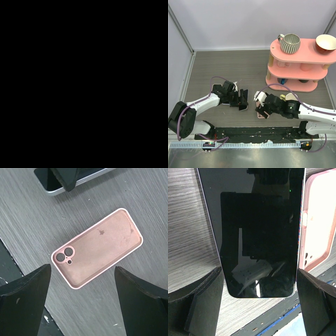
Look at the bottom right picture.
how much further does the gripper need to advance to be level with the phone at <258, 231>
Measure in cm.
1.1 cm.

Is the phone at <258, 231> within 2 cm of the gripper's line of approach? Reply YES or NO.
NO.

